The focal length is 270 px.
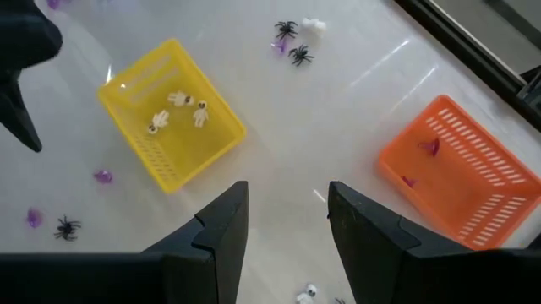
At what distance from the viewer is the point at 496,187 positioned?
33.4cm

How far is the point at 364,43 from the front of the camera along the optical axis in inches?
15.09

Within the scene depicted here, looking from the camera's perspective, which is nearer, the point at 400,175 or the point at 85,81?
the point at 400,175

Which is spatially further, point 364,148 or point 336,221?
point 364,148

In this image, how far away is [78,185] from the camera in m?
0.353

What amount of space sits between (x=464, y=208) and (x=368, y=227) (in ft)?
1.140

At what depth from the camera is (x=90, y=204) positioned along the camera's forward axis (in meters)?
0.348

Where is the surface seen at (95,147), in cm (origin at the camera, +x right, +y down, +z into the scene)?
(-22.9, -0.4, 36.2)

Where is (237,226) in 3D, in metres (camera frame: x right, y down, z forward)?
(-0.009, 0.022, 0.081)

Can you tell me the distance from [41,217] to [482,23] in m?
1.800

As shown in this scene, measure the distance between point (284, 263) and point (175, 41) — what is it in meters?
0.296

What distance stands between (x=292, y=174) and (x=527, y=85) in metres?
0.323

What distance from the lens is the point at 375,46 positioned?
0.382m

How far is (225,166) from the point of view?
355 millimetres

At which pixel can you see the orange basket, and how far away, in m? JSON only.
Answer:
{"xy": [456, 165], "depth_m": 0.350}

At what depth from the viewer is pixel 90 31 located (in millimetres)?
392

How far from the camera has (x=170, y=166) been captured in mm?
345

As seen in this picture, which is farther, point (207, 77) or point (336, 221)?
point (207, 77)
